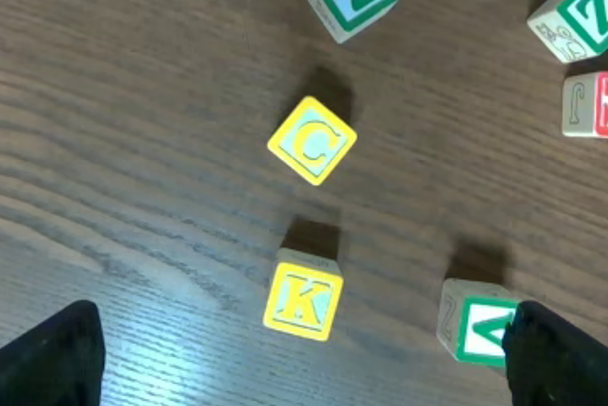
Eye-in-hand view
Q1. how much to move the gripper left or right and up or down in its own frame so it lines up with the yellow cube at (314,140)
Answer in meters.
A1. Right by 0.006 m; down by 0.035 m.

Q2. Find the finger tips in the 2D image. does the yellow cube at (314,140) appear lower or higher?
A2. Higher.

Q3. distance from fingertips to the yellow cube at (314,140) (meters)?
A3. Roughly 0.151 m.

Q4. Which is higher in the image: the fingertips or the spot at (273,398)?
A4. The fingertips.

